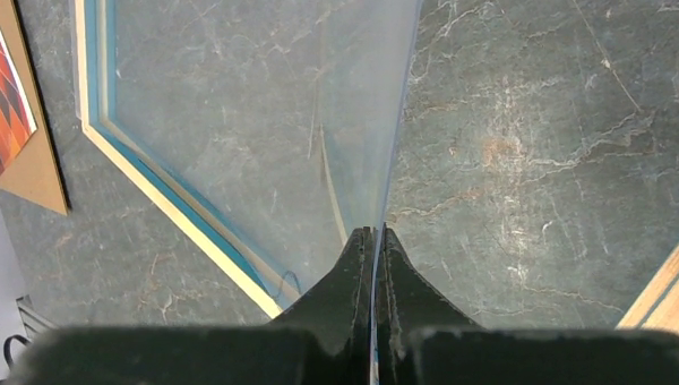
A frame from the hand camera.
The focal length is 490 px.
> Quick one: depth of the spot at pixel (294, 16)?
Depth: 259 millimeters.
> How far is the spot at pixel (436, 165) from me, looking through this camera?
The camera is 224 millimeters from the spot at pixel (436, 165).
> The spot at pixel (101, 231) vs the spot at pixel (142, 49): how much deeper into the scene is the first?
Around 160 millimeters, I think.
